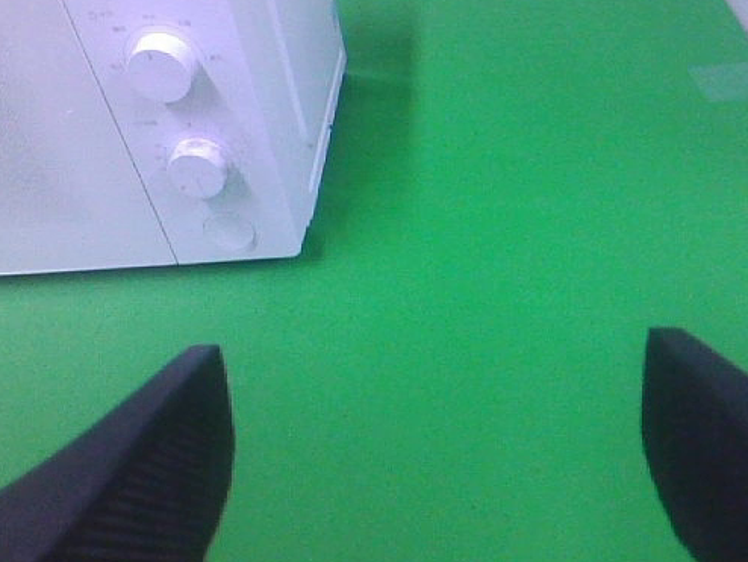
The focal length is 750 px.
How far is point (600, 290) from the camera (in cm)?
51.6
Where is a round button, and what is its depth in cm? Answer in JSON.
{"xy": [197, 170], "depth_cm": 47.6}
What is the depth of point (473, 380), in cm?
47.2
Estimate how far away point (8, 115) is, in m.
0.474
